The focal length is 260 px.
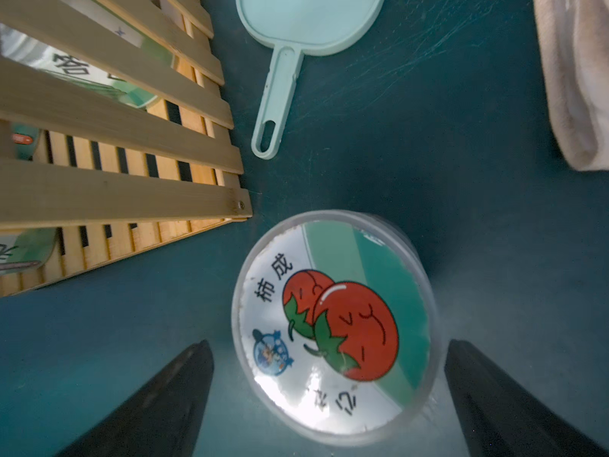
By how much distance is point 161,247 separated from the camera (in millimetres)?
248

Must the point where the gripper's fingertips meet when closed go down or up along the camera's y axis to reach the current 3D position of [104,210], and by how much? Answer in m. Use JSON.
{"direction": "up", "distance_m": 0.053}

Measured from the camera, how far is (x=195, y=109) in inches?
7.01

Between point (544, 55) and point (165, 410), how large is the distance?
23.6 centimetres

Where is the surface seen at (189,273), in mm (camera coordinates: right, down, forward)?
(-99, 36, 237)

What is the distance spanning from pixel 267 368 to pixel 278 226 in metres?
0.054

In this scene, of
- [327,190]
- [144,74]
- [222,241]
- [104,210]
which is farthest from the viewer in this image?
[222,241]

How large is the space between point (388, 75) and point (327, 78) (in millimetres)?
45

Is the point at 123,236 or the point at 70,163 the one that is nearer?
the point at 123,236

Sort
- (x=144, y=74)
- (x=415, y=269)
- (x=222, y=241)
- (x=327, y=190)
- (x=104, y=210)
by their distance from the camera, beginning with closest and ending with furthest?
1. (x=415, y=269)
2. (x=104, y=210)
3. (x=144, y=74)
4. (x=327, y=190)
5. (x=222, y=241)

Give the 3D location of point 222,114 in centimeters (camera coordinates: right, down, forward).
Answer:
(-6.4, -8.5, 20.5)

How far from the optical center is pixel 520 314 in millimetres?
149

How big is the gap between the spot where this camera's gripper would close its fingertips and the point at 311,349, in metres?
0.008

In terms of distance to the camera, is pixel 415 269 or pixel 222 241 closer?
pixel 415 269

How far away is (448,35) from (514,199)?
11.0cm

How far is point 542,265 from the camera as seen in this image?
0.144 metres

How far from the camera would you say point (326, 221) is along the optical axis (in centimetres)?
10.0

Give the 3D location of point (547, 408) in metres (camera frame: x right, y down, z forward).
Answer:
(0.060, 0.042, 0.060)

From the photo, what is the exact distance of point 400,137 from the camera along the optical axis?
171 millimetres

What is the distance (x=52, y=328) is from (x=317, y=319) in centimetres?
34.2

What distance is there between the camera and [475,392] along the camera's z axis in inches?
3.17

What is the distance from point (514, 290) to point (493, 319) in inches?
0.84

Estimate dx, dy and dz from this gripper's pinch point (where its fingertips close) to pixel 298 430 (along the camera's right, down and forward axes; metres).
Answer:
(-0.011, 0.028, 0.008)

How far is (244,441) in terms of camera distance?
0.723ft

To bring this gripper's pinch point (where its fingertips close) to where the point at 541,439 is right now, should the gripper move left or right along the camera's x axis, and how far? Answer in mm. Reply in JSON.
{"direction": "right", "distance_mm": 45}

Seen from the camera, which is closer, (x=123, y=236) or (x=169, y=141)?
(x=169, y=141)

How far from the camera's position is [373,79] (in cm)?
17.6
